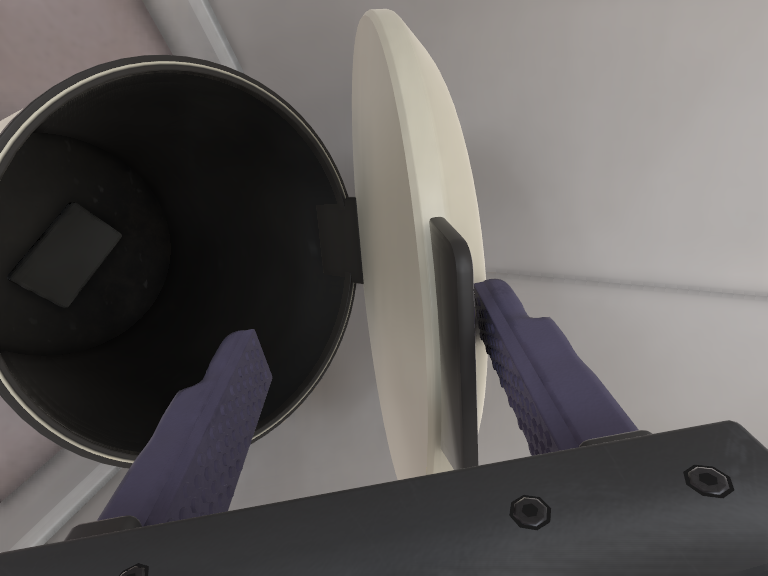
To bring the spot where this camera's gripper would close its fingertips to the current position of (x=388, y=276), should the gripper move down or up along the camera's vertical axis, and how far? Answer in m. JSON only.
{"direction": "up", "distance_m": 0.020}

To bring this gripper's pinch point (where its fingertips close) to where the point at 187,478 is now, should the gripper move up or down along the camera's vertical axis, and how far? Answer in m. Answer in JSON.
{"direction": "down", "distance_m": 0.025}

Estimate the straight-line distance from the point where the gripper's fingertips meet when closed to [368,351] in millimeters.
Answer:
355

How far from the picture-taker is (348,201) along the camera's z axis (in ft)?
1.187

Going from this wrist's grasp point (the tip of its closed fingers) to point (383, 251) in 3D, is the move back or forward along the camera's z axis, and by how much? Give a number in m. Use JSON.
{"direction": "forward", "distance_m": 0.068}

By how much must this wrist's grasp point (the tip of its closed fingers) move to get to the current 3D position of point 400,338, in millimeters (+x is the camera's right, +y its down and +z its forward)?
(12, 7, 41)

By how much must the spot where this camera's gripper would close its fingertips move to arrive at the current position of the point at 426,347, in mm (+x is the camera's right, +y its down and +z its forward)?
(18, 4, -12)

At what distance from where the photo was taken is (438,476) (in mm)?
62

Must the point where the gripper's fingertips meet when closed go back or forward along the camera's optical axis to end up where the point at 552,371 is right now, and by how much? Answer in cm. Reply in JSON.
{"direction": "back", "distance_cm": 5.5}

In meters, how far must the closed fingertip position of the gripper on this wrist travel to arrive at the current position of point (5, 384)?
0.182

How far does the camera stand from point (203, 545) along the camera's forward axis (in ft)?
0.198

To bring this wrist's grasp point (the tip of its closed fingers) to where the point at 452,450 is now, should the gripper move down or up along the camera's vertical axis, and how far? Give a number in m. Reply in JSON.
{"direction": "down", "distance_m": 0.034}

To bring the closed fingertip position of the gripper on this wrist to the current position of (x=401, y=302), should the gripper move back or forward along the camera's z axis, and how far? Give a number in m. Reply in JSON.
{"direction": "forward", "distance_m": 0.027}

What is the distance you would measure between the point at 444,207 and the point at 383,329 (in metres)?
0.131

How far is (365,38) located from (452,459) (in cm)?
17.6

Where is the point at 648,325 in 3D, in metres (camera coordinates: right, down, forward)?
(0.229, 0.032, 0.398)

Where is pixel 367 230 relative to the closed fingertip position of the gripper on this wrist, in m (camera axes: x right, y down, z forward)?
(-0.005, -0.051, 0.139)

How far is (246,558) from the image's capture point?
0.057 m

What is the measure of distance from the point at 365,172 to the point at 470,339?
0.170 m

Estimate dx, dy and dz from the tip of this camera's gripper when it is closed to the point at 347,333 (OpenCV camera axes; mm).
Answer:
(-38, 39, 390)
